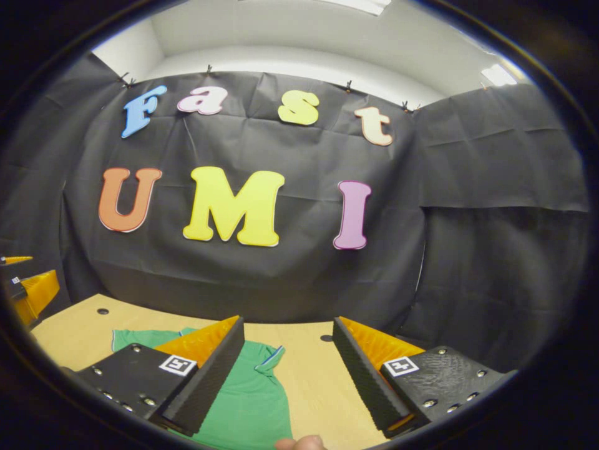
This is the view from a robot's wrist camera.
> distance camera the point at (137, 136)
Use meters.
About 0.589 m.
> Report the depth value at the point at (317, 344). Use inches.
Close to 22.4 in.
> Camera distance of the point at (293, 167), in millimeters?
Roughly 777 mm.
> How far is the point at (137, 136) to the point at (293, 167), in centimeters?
Looks like 74.8 cm.
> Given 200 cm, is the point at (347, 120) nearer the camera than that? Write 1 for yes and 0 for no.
1
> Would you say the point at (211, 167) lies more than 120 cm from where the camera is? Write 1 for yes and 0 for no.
0
